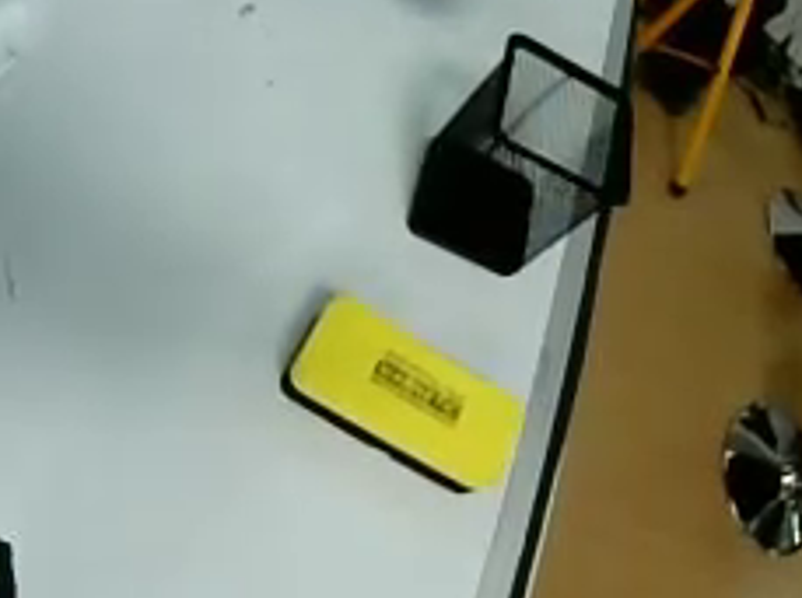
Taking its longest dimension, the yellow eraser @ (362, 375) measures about 4.5 inches.
